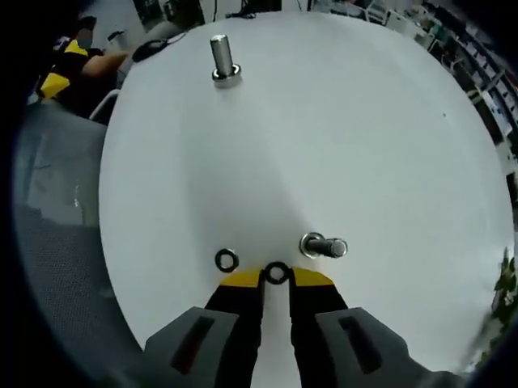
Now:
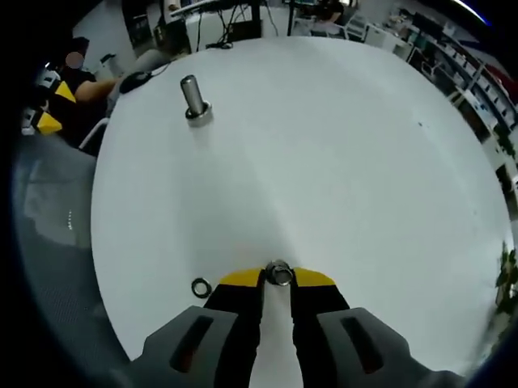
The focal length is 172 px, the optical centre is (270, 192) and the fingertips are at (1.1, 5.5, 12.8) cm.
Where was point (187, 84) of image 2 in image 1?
[218, 43]
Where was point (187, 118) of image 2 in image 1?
[213, 79]
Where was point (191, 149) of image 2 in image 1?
[214, 113]
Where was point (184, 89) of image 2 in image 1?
[214, 48]
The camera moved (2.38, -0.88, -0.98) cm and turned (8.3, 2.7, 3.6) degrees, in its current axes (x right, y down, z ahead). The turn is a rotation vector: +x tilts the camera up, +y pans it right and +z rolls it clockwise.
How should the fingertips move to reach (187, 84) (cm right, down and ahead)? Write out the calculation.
Match in image 1: (218, 43)
Lens distortion: too large to triangulate
Depth ≈ 14.2 cm
Right of the camera ≈ -9.1 cm
Down from the camera ≈ -11.8 cm
Offset = (right, down, depth) − fingertips = (-9.1, -11.8, 14.2) − (1.1, 5.5, 12.8) = (-10.2, -17.3, 1.4) cm
Between the fingers? no
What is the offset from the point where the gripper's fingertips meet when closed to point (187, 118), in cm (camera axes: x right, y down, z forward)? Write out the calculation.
Match in image 1: (213, 79)
Lens distortion: too large to triangulate
Depth ≈ 18.2 cm
Right of the camera ≈ -10.5 cm
Down from the camera ≈ -9.4 cm
Offset = (right, down, depth) − fingertips = (-10.5, -9.4, 18.2) − (1.1, 5.5, 12.8) = (-11.6, -14.9, 5.4) cm
Between the fingers? no
